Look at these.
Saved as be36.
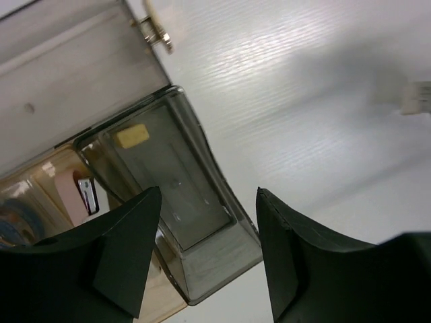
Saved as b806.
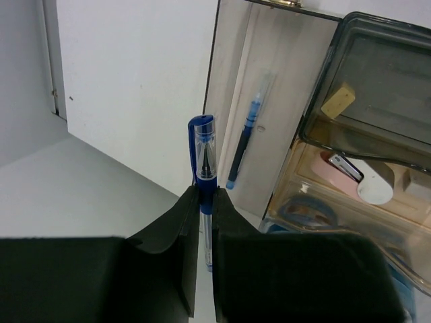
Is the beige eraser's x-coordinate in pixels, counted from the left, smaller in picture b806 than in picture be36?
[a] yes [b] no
b
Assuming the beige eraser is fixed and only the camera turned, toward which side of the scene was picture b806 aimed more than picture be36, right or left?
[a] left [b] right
a
